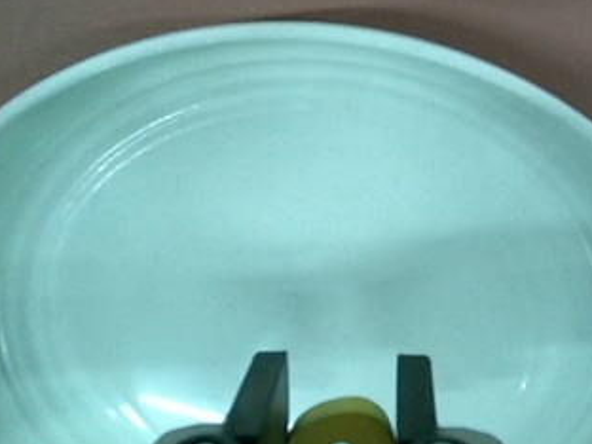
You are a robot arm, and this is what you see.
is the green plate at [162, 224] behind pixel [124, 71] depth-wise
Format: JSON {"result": true}
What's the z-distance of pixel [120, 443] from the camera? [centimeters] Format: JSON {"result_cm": 22.7}
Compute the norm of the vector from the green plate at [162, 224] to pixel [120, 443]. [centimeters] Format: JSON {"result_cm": 7.6}
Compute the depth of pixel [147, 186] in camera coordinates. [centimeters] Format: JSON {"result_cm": 18.1}
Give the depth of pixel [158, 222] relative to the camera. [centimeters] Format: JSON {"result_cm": 18.7}
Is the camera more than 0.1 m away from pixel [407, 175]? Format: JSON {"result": true}
